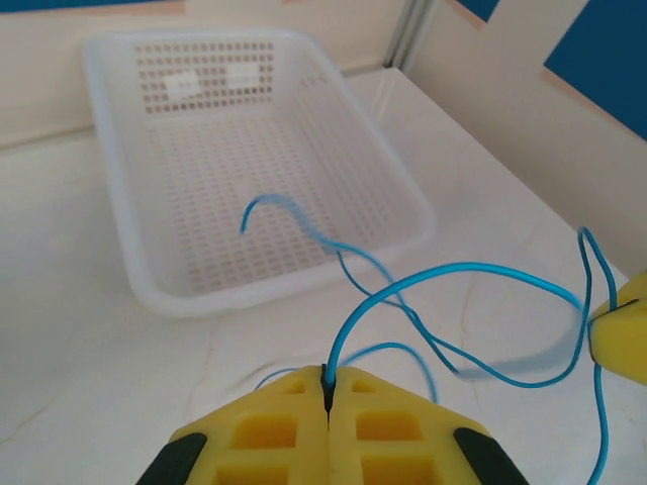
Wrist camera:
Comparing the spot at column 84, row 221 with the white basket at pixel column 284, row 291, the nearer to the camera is the white basket at pixel column 284, row 291.
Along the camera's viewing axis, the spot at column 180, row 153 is 18.6 inches out.
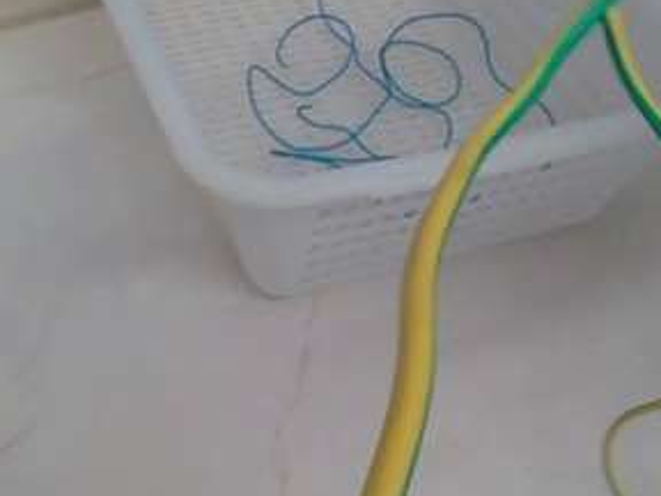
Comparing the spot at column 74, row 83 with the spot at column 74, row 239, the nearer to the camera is the spot at column 74, row 239.
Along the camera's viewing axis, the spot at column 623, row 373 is 16.3 inches out.
